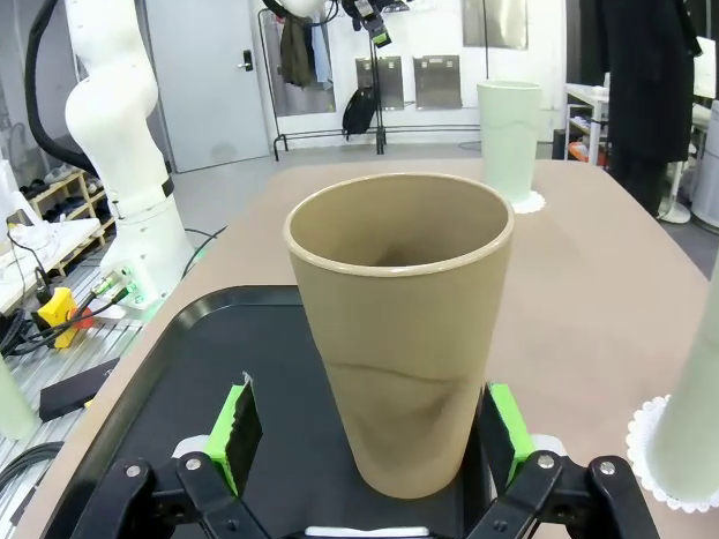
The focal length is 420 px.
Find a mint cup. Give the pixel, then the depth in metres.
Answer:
[701,418], 0.152 metres

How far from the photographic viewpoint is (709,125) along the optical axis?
73.63 inches

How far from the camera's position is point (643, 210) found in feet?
1.613

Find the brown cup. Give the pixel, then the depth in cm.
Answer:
(397,324), 13.0 cm

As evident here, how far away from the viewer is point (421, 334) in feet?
0.432

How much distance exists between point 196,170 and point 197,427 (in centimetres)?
420.1

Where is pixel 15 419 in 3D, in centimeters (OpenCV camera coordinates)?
(-47.6, 20.3, 40.8)

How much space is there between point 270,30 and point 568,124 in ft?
8.757

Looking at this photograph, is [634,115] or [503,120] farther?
[634,115]

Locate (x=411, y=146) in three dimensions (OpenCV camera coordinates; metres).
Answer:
(0.485, -1.160, 3.793)

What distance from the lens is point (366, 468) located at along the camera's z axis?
20.6 centimetres

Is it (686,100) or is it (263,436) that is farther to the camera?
(686,100)

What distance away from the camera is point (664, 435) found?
184 mm

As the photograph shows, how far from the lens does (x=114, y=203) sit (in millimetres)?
573

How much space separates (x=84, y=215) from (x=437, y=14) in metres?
3.304

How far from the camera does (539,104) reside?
1.505 ft

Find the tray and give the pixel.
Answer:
[177,388]

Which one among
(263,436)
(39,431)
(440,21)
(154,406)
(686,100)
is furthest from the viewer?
(440,21)

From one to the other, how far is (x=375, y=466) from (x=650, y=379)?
22.0 cm

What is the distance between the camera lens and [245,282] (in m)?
0.426
